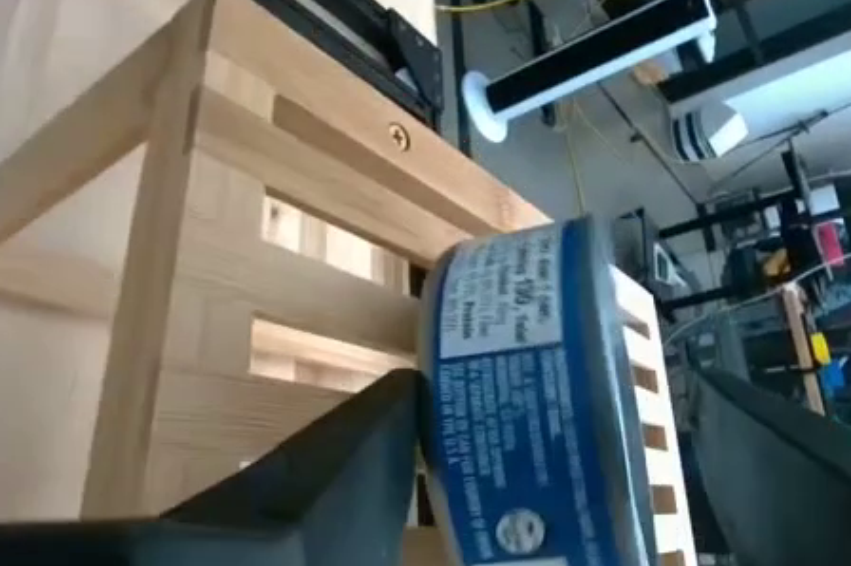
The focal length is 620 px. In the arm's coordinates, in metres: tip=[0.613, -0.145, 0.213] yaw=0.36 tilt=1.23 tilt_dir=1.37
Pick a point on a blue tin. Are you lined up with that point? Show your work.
Blue tin: pixel (523, 418)
Where the gripper would land if lowered vertically: (17, 522)
Error right in the image ≈ -0.013 m, ignoring height (the point only appears right of the landing spot because of the viewpoint)
Error up in the image ≈ -0.008 m, ignoring height (the point only appears above the landing spot because of the viewpoint)
Image right, in the arm's axes = (cos(yaw), sin(yaw)) = (cos(0.36), sin(0.36)) = (0.936, 0.352)
Image up, in the arm's axes = (-sin(yaw), cos(yaw)) = (-0.352, 0.936)
Move = error right · image right + error up · image up = -0.013 · (0.936, 0.352) + (-0.008) · (-0.352, 0.936) = (-0.009, -0.012) m
Target = tip + move = (0.613, -0.145) + (-0.009, -0.012) = (0.604, -0.157) m
Length of the move = √((-0.009)² + (-0.012)²) = 0.015 m
Lined up (within 0.02 m)? 0.015 < 0.02, so yes
